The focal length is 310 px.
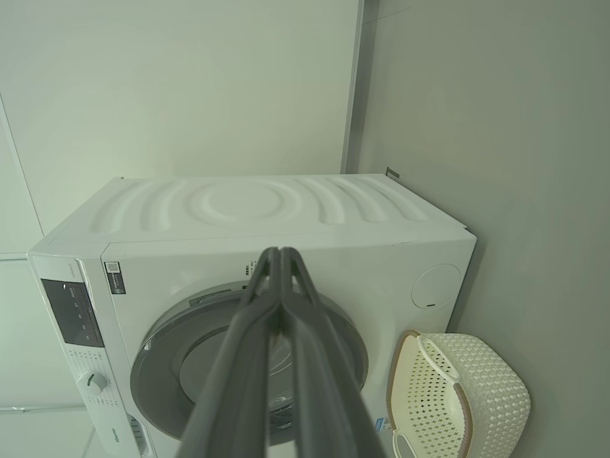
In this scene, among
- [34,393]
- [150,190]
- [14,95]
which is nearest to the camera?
[150,190]

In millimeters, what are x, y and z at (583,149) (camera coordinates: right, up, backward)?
(379, 108, -457)

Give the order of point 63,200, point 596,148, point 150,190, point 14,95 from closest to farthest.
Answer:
point 596,148, point 150,190, point 14,95, point 63,200

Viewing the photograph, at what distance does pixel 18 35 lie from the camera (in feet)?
2.318

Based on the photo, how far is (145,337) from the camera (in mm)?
509

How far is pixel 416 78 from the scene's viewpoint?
2.730ft

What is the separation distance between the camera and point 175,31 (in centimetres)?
81.2

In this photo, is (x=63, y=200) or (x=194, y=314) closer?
(x=194, y=314)

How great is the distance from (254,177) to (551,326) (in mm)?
614

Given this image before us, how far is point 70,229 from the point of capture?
48.7 centimetres

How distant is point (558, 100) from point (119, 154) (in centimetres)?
103.0

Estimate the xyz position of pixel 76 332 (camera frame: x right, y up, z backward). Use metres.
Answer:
(-0.387, -0.176, -0.486)

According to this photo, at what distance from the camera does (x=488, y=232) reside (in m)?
0.621

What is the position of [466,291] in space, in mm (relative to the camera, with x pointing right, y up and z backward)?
(325, -126, -674)

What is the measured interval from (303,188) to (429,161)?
319 mm

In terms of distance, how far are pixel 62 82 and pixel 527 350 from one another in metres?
1.220

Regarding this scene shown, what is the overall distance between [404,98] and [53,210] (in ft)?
3.663

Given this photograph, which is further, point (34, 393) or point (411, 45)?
point (34, 393)

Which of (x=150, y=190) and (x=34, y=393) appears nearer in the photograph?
(x=150, y=190)

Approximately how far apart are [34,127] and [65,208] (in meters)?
0.255

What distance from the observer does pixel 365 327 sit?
0.633 metres

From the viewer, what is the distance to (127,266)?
1.472 ft

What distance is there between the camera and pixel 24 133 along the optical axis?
802 mm
